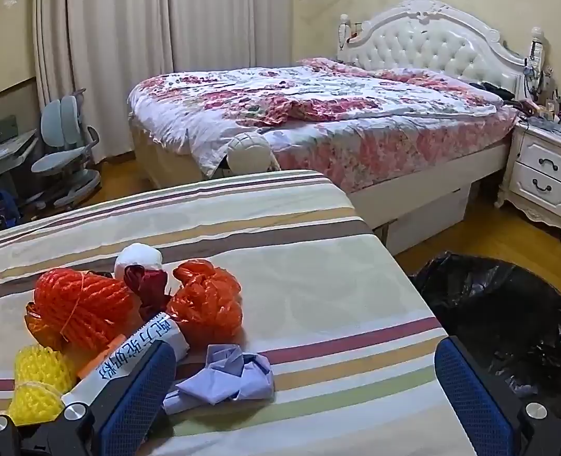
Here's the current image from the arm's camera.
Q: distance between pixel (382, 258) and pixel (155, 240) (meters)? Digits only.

0.24

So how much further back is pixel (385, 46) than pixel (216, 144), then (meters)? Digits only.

1.58

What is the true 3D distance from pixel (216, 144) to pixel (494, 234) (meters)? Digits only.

1.43

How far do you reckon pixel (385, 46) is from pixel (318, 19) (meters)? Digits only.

1.03

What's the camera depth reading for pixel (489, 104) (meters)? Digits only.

1.29

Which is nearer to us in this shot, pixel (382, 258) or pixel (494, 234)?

pixel (382, 258)

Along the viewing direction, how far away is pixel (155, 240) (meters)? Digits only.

0.33

